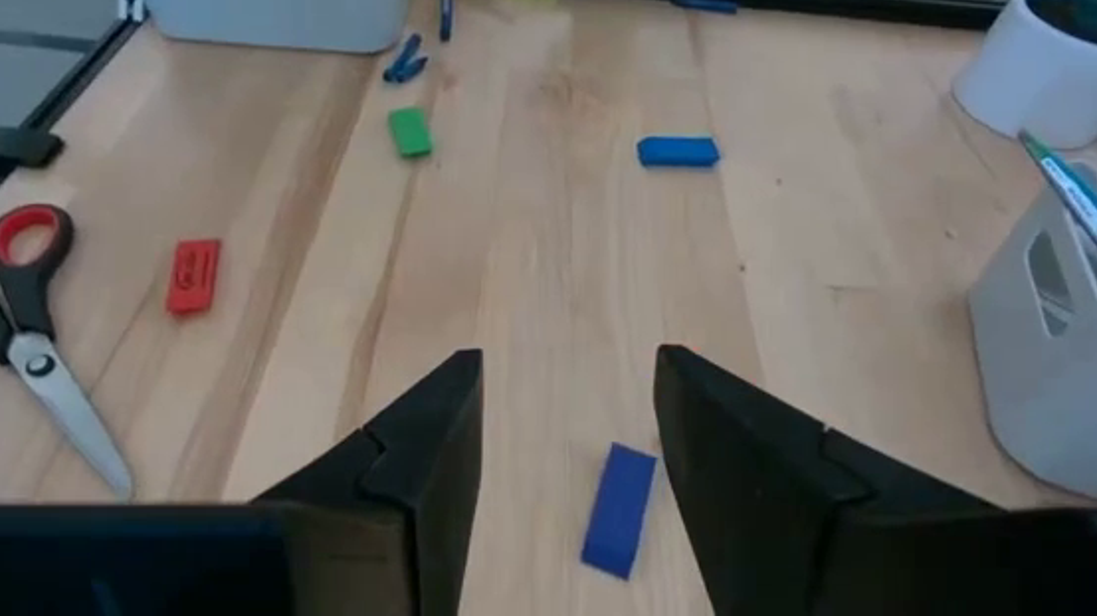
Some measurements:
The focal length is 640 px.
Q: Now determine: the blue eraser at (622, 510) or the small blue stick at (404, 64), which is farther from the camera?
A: Probably the small blue stick.
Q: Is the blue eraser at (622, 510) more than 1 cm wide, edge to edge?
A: yes
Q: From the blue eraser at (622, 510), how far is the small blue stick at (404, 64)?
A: My estimate is 33.1 cm.
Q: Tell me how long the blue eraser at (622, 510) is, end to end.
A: Around 5.0 cm, longest side.
